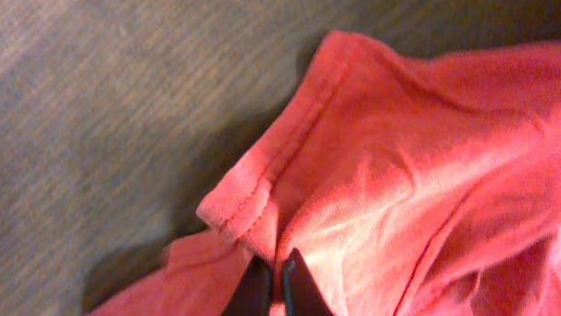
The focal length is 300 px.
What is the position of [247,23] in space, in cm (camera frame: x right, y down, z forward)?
(-1.4, -5.8, 13.0)

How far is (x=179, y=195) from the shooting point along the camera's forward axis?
14.2cm

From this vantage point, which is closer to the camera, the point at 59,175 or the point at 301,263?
the point at 301,263

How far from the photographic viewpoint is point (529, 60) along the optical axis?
0.142 meters

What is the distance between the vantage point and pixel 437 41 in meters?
0.143

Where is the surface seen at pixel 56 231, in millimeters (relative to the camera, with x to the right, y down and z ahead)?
(-104, 34, 137)

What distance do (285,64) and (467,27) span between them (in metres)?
0.091

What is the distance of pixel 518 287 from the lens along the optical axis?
0.514ft

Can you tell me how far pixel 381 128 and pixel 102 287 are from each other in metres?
0.154

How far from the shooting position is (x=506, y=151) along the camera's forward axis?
0.134 meters

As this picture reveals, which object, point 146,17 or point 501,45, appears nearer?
point 146,17

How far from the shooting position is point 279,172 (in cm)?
13.4

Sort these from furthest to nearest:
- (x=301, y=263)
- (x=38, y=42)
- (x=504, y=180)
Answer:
(x=504, y=180) → (x=38, y=42) → (x=301, y=263)

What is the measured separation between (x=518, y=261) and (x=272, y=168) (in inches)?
5.46

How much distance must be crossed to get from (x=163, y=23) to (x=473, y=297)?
0.671ft

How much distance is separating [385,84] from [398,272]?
9.1 centimetres

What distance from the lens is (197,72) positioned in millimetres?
131

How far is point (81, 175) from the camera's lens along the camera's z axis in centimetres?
13.4

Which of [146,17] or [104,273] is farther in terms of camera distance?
[104,273]

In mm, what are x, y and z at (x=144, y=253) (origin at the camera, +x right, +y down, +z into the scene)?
(-66, 46, 145)

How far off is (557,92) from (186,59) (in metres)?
0.169

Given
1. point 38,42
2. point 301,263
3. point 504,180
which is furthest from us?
point 504,180

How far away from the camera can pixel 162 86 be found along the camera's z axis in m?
0.131
